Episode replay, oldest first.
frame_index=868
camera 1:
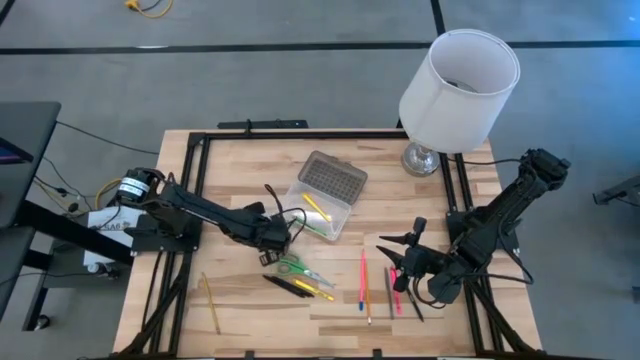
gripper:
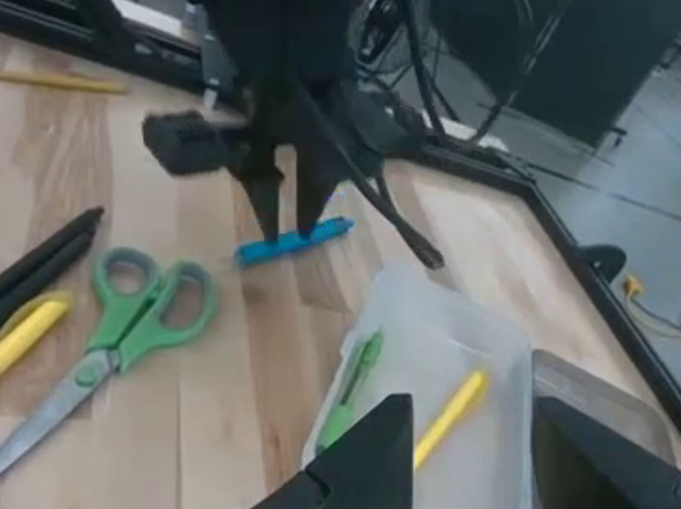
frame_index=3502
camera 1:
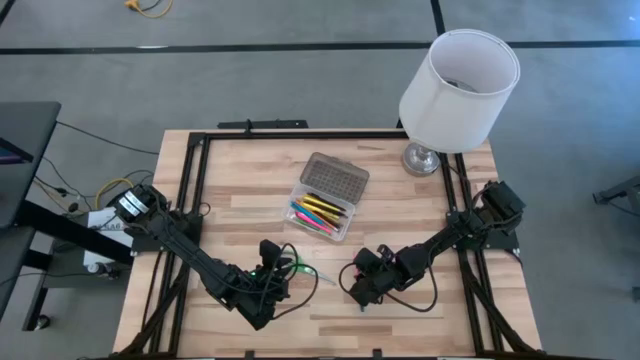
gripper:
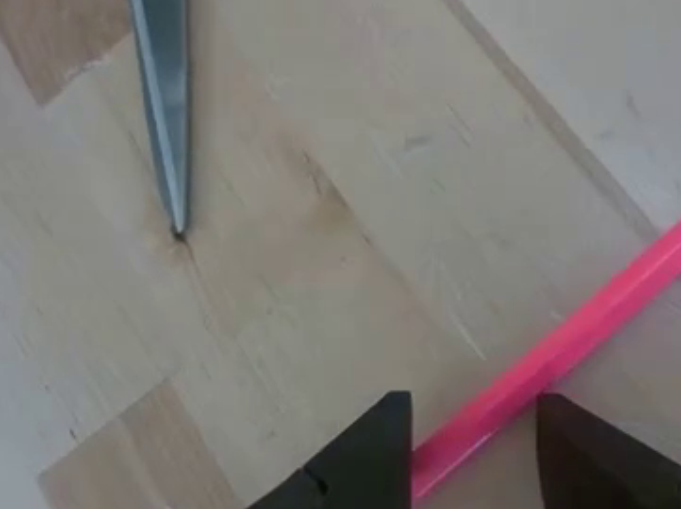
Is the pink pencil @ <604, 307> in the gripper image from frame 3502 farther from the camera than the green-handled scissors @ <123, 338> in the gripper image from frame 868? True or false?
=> False.
